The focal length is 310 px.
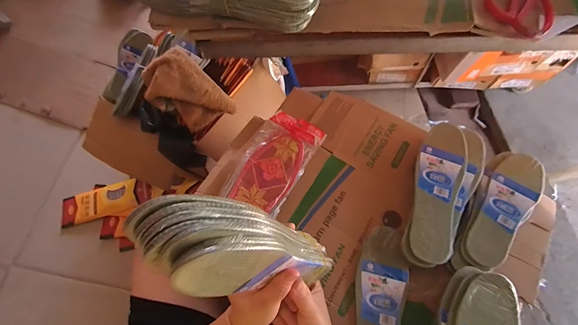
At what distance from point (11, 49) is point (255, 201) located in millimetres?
1482

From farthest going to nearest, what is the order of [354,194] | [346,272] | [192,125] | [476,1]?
[192,125]
[354,194]
[346,272]
[476,1]

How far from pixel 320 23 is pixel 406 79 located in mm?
836

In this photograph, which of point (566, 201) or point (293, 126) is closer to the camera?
point (293, 126)

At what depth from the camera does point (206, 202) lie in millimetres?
231

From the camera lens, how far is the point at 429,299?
46.9 cm

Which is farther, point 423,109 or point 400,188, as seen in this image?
point 423,109

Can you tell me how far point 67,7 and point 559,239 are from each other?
216.4 centimetres

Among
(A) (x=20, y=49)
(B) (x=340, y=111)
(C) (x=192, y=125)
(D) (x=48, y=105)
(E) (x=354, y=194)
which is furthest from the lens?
(A) (x=20, y=49)

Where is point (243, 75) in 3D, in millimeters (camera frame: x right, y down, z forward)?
(-129, -246, 861)

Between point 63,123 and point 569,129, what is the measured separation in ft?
6.425

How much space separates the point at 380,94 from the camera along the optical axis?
50.52 inches

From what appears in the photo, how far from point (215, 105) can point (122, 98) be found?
25.8cm

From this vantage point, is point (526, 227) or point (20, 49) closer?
point (526, 227)

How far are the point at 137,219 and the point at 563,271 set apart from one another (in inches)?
52.17

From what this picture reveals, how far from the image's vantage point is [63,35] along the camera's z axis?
135.6 cm

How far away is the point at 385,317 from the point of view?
0.451 m

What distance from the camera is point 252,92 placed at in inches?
35.43

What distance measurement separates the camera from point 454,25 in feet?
1.092

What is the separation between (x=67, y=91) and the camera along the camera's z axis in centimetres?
121.3

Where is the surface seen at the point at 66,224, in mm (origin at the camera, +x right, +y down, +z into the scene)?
(-711, 199, 977)

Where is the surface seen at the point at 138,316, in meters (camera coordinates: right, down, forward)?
(-0.262, 0.269, 0.534)

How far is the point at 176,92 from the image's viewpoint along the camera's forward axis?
0.704 m
